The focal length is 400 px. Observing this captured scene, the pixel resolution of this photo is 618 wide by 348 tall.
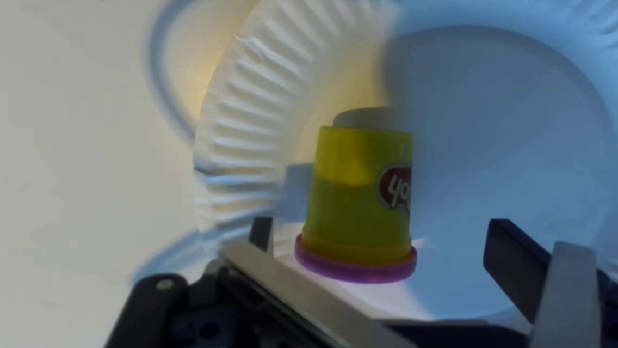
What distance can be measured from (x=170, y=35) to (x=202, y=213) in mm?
79

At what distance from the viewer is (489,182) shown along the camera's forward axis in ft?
0.581

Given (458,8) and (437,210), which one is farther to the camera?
(437,210)

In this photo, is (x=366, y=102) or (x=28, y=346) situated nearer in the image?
(x=366, y=102)

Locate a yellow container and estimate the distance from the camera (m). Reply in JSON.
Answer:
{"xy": [362, 196], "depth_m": 0.139}

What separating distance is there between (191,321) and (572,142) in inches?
6.44

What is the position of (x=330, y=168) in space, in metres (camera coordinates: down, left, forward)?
(-0.002, -0.008, 0.145)

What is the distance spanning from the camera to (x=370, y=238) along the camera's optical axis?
139 millimetres

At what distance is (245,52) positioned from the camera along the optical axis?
0.161 metres

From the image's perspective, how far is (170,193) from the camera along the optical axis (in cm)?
19.7

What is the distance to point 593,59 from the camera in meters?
0.156

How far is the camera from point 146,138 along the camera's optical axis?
19.0 centimetres

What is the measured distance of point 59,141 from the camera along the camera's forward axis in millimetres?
195

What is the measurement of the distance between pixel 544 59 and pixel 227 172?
0.452 ft

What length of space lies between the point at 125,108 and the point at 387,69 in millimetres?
120

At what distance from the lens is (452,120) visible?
6.73 inches

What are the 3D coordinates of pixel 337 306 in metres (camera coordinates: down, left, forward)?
(0.029, -0.006, 0.087)

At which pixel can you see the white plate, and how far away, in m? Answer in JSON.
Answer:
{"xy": [250, 103], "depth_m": 0.168}

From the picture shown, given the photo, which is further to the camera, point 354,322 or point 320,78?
point 320,78
